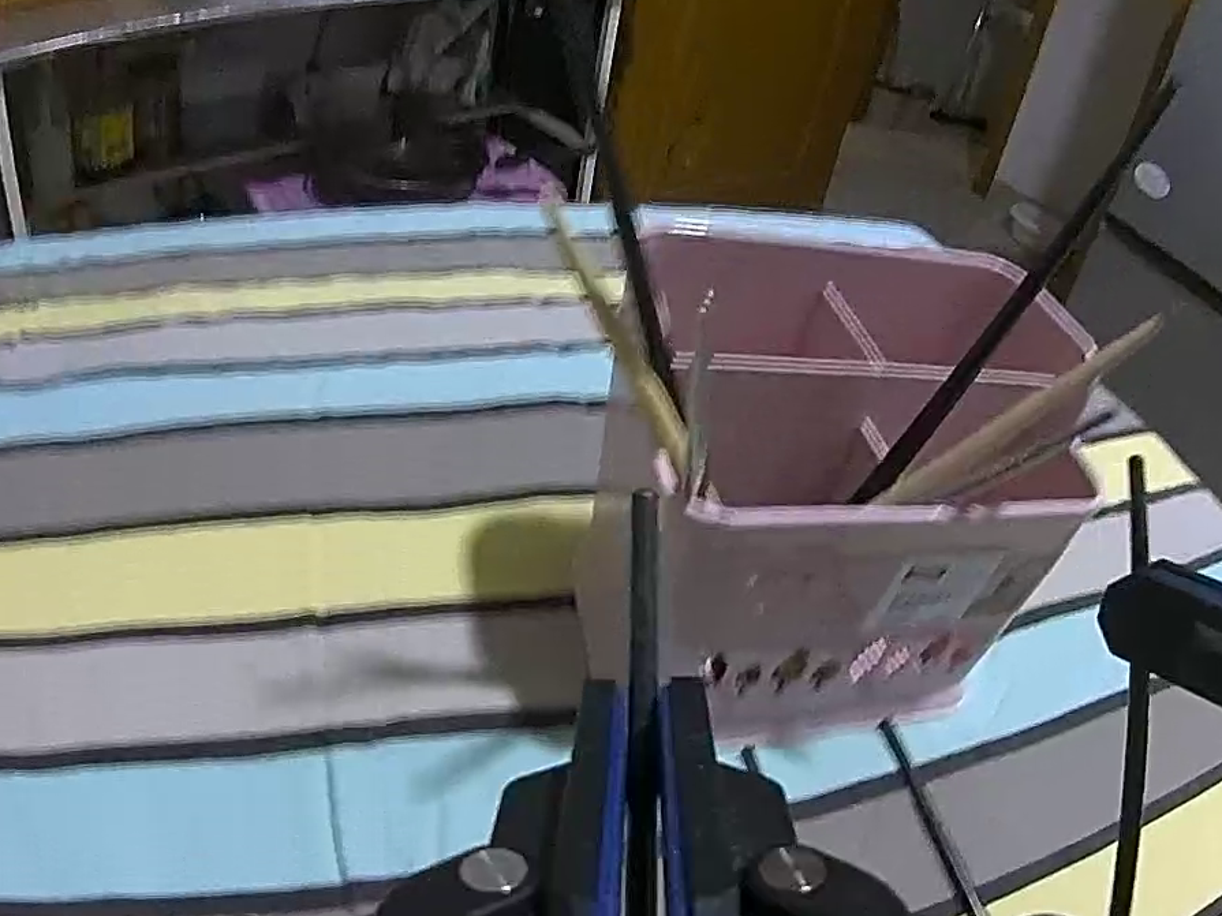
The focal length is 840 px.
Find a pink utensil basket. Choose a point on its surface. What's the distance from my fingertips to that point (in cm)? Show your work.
Where the fingertips would meet: at (635, 704), depth: about 13.1 cm
Pink utensil basket: at (811, 610), depth: about 23.7 cm
Ahead = object depth - fingertip depth = 23.7 - 13.1 = 10.6 cm
Right of the fingertips: about 5.1 cm
Down from the fingertips: about 0.1 cm
Distance = sqrt(ahead^2 + right^2 + down^2) = sqrt(10.6^2 + 5.1^2 + 0.1^2) = 11.8 cm
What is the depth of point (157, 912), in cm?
19.4
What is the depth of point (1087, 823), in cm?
26.8
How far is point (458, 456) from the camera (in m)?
0.354
